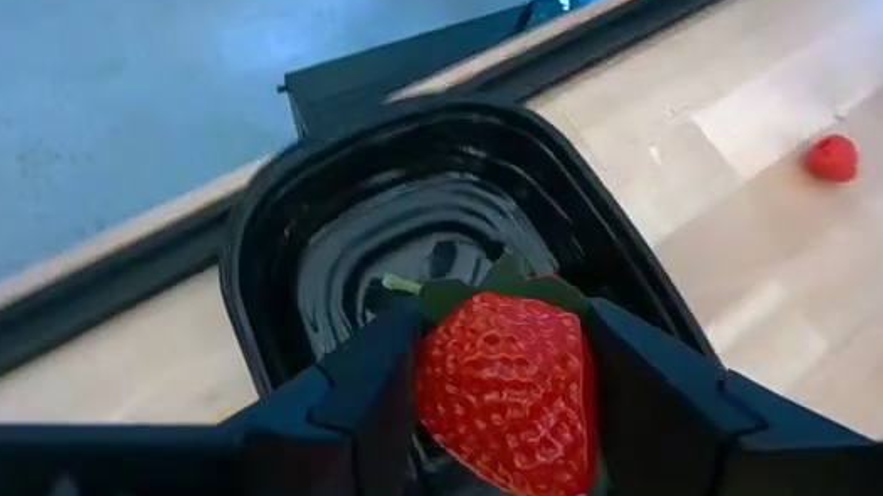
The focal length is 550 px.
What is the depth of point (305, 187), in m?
0.21
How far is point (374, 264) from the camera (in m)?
0.23
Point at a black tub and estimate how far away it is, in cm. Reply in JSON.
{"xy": [454, 184], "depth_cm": 24.5}
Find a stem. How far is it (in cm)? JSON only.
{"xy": [396, 283], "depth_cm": 23.1}
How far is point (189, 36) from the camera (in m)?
1.24
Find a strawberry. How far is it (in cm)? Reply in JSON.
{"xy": [503, 375], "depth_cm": 8.7}
